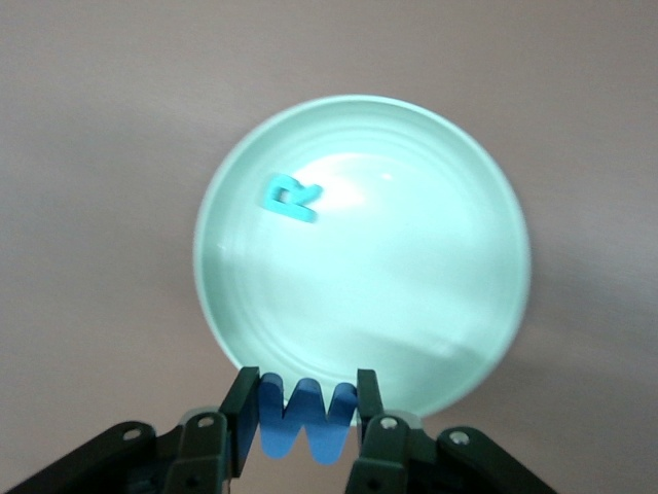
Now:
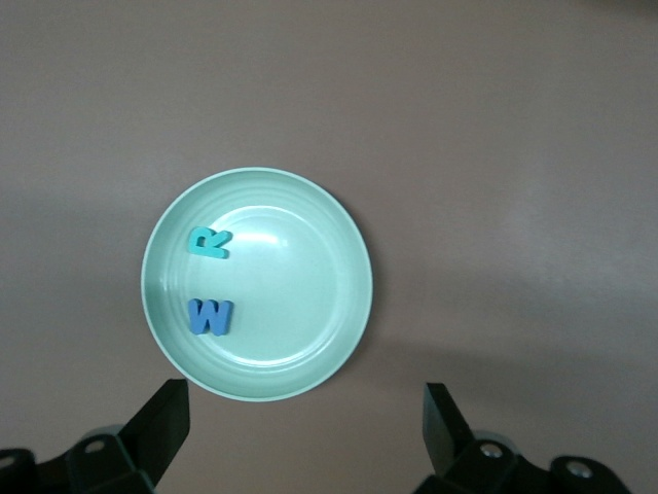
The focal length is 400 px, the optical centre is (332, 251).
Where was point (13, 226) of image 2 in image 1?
[46, 146]
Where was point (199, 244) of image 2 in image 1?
[278, 198]
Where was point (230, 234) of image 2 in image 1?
[321, 189]
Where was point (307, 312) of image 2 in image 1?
[416, 312]
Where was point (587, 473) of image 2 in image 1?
on the gripper
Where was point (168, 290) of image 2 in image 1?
[229, 257]
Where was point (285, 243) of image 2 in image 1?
[397, 212]
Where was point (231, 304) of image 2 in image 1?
[312, 286]
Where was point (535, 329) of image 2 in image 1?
out of view
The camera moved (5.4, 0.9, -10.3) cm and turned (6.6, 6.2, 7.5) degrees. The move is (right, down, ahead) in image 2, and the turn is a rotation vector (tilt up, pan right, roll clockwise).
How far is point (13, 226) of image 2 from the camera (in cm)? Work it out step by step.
Match in image 1: (46, 146)
Lens distortion: small
Corrected for the turn = (46, 146) rotated by (-6.6, -6.2, -7.5) degrees = (-28, 230)
Parallax in x = -28 - 13 = -41 px
Pixels from centre = -28 - 332 = -360 px
Depth = (focal length · move right - pixels from centre · move ahead) / parallax = (400 · 5.4 - (-360) · (-10.3)) / (-41) = (2160 - 3708) / (-41) = -1548 / (-41) = 37.8 cm
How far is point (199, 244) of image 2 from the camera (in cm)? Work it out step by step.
Match in image 1: (278, 198)
Lens distortion: small
Corrected for the turn = (278, 198) rotated by (-6.6, -6.2, -7.5) degrees = (230, 254)
Parallax in x = 230 - 199 = 31 px
Pixels from centre = 230 - 332 = -102 px
Depth = (focal length · move right - pixels from centre · move ahead) / parallax = (400 · 5.4 - (-102) · (-10.3)) / 31 = (2160 - 1050.6) / 31 = 1109.4 / 31 = 35.8 cm
